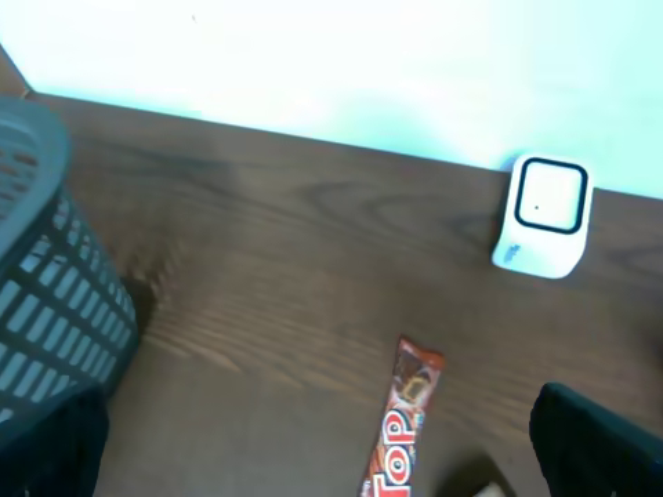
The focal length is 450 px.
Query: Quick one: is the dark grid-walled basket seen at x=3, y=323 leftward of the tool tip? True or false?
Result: True
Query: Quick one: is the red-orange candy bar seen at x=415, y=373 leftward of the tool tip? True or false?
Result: False
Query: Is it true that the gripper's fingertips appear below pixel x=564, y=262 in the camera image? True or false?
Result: True
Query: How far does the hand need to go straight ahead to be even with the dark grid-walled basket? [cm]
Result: 16.9
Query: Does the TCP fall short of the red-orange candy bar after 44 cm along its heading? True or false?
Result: False
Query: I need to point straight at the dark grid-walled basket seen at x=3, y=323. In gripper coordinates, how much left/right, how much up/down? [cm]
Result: 20.4 to the left; 10.0 down
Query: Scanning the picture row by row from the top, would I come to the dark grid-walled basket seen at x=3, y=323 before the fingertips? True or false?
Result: True
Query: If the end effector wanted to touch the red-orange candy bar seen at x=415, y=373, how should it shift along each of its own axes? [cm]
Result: 10.4 to the right; 25.0 down; 29.3 forward
